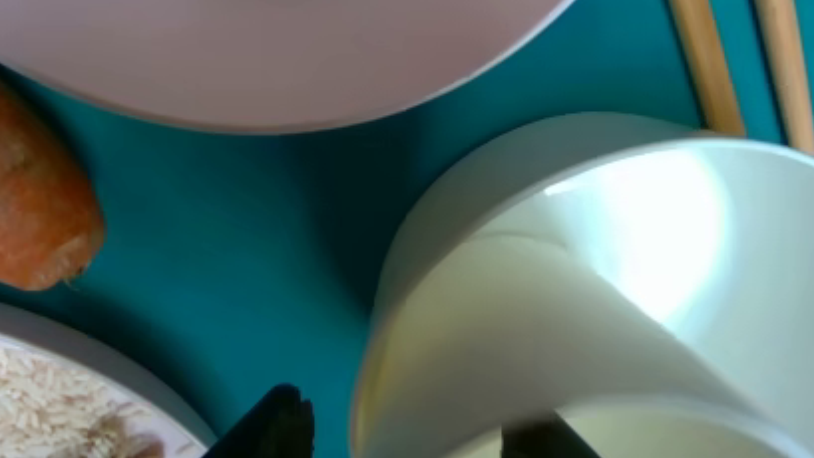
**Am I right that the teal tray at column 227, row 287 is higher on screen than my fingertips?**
Yes.

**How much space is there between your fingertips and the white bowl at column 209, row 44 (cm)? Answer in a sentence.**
I estimate 6.5 cm.

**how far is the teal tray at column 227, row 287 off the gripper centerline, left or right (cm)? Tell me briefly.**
Maybe 4.4 cm to the left.

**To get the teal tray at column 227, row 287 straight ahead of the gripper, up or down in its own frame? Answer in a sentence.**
In the gripper's own frame, pointing straight at the teal tray at column 227, row 287 requires the gripper to move down.

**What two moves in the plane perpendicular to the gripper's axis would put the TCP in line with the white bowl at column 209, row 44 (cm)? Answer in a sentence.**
It's 3.1 cm to the left and 4.7 cm up.

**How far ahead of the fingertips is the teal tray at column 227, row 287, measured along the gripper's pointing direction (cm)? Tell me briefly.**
Approx. 6.3 cm.

